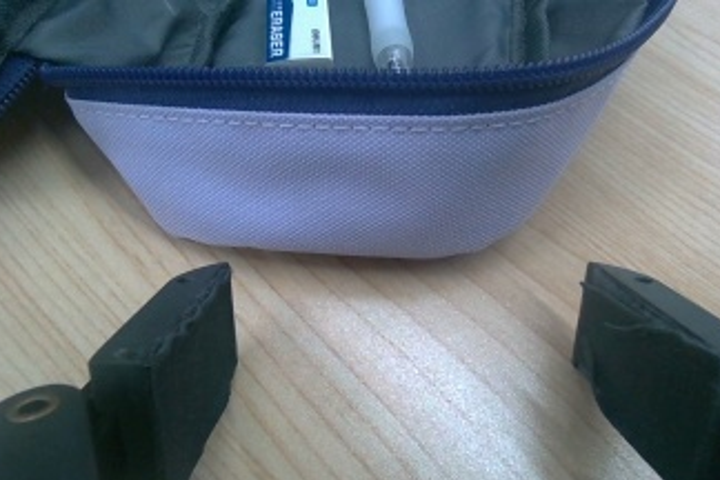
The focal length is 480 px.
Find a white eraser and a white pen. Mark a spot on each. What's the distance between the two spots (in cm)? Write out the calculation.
White eraser: at (307, 27), depth ≈ 13.0 cm
White pen: at (392, 43), depth ≈ 13.0 cm
Difference in the image plane ≈ 2.3 cm
Depth difference = 13.0 - 13.0 = 0.0 cm
Total distance = √(difference in the image plane² + depth difference²) = √(2.3² + 0.0²) = 2.3 cm
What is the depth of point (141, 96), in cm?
9.5
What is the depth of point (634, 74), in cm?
14.7
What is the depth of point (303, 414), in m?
0.098
